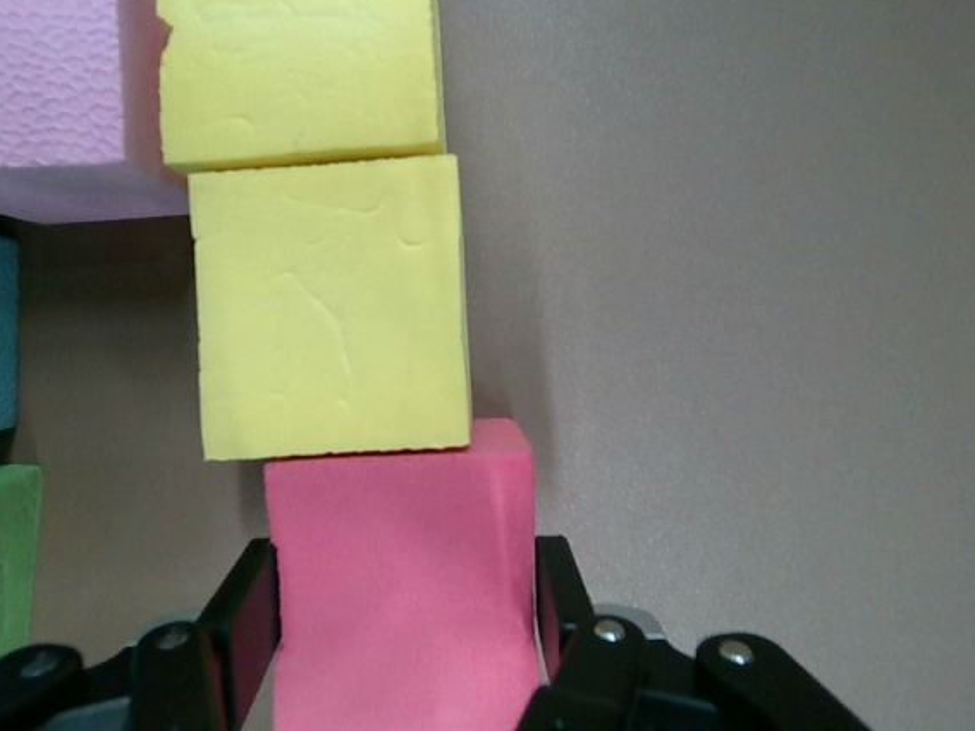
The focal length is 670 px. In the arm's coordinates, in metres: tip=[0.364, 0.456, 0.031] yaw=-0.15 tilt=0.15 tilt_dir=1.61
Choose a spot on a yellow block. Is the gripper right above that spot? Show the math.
Yellow block: at (301, 59)
Where the gripper would land: (409, 563)
Gap right in the image ≈ -0.021 m
Gap up in the image ≈ 0.117 m
Image right, in the arm's axes = (cos(yaw), sin(yaw)) = (cos(-0.15), sin(-0.15)) = (0.989, -0.149)
Image up, in the arm's axes = (-sin(yaw), cos(yaw)) = (0.149, 0.989)
Move = gap right × image right + gap up × image up = -0.021 × (0.989, -0.149) + 0.117 × (0.149, 0.989) = (-0.003, 0.119) m
Target = tip + move = (0.364, 0.456) + (-0.003, 0.119) = (0.361, 0.575) m
Distance to move = √((-0.003)² + 0.119²) = 0.119 m
Lined up (within 0.02 m)? 0.119 ≥ 0.02, so no
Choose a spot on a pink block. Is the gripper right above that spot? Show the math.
Pink block: at (404, 551)
Where the gripper would land: (409, 563)
Gap right in the image ≈ 0.001 m
Gap up in the image ≈ 0.008 m
Image right, in the arm's axes = (cos(yaw), sin(yaw)) = (cos(-0.15), sin(-0.15)) = (0.989, -0.149)
Image up, in the arm's axes = (-sin(yaw), cos(yaw)) = (0.149, 0.989)
Move = gap right × image right + gap up × image up = 0.001 × (0.989, -0.149) + 0.008 × (0.149, 0.989) = (0.002, 0.008) m
Target = tip + move = (0.364, 0.456) + (0.002, 0.008) = (0.366, 0.464) m
Distance to move = √(0.002² + 0.008²) = 0.008 m
Lined up (within 0.02 m)? 0.008 < 0.02, so yes
